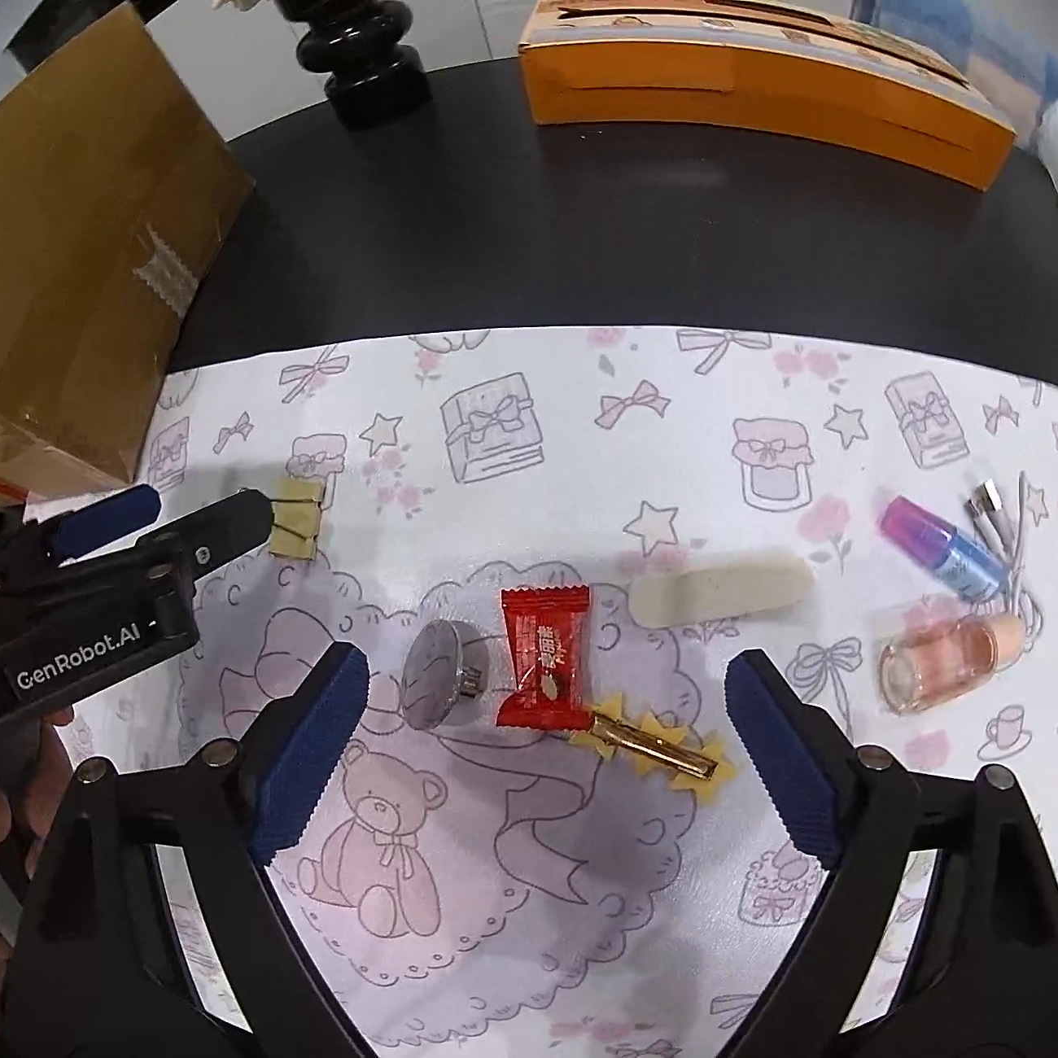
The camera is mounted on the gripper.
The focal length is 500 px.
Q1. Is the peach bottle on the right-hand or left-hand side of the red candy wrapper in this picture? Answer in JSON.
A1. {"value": "right"}

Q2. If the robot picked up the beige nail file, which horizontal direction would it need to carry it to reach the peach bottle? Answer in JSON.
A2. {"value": "right"}

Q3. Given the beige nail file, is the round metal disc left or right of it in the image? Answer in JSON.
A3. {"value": "left"}

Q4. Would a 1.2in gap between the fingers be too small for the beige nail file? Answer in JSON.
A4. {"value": false}

